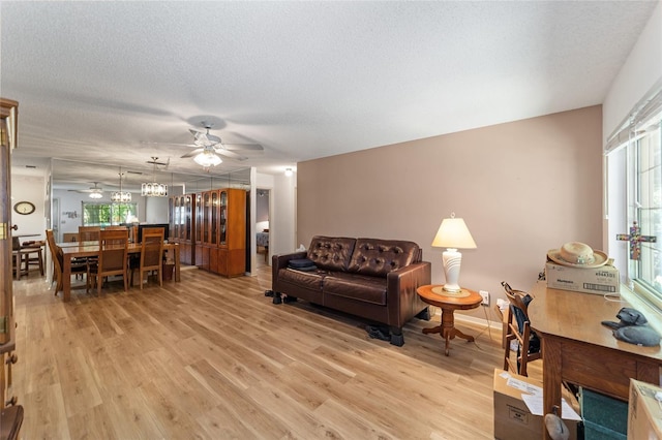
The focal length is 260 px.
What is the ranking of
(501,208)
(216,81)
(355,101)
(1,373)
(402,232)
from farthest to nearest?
(402,232)
(501,208)
(355,101)
(216,81)
(1,373)

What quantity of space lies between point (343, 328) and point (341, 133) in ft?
8.04

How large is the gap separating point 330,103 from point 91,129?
10.2ft

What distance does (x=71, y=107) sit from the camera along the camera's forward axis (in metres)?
2.62

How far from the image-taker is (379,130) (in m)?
3.28

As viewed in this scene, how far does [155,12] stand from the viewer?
138 cm

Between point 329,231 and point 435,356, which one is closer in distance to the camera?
point 435,356

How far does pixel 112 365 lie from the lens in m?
2.20

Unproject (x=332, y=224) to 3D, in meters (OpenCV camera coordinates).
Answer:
(0.03, 0.08, 4.63)

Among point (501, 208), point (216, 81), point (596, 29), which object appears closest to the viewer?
point (596, 29)

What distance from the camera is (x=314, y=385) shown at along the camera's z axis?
6.43ft

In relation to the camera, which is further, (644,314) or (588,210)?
(588,210)

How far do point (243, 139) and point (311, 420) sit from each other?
3394 millimetres

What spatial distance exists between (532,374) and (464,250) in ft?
4.62

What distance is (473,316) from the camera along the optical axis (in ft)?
10.3

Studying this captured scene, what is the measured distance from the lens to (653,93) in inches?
52.8

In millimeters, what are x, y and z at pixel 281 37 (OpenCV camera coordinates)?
(-300, -1116, 1569)

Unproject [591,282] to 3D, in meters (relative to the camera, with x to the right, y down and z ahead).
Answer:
(1.79, 0.43, 1.77)

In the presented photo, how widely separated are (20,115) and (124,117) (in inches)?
42.1

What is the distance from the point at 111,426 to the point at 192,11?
2457 millimetres

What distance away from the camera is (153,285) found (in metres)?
4.77

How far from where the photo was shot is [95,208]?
20.1 ft

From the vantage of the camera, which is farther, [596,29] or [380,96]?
[380,96]
